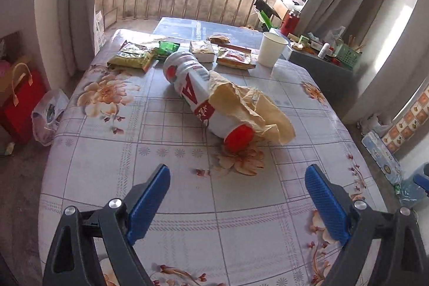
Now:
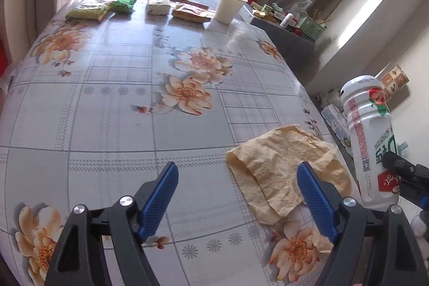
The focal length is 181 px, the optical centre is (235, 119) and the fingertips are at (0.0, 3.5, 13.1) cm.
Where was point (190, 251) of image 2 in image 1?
out of view
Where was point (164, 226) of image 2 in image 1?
[222, 274]
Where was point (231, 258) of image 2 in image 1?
out of view
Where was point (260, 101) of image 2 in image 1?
[308, 154]
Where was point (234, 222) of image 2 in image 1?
[282, 269]
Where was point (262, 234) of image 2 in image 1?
[305, 278]
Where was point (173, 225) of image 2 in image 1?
[231, 274]
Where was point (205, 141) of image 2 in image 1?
[260, 201]
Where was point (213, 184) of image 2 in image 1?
[267, 238]
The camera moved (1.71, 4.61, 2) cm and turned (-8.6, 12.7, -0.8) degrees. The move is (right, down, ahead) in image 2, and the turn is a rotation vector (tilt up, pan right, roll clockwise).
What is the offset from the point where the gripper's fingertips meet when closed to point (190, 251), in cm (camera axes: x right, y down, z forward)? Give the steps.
Same point in image 1: out of view, so can't triangulate
Depth ≈ 13.1 cm
Right of the camera ≈ -4.2 cm
Down from the camera ≈ 12.3 cm
Offset = (right, down, depth) − fingertips = (-4.2, 12.3, 13.1) − (0.0, 3.5, 13.1) = (-4.2, 8.8, 0.0) cm
Between the fingers? no
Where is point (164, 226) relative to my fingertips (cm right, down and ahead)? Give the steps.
Same point in image 1: (222, 274)
Lens distortion: too large to triangulate
Depth ≈ 13.6 cm
Right of the camera ≈ -6.6 cm
Down from the camera ≈ 9.9 cm
Offset = (right, down, depth) − fingertips = (-6.6, 9.9, 13.6) − (0.0, 3.5, 13.1) = (-6.6, 6.4, 0.5) cm
Between the fingers? no
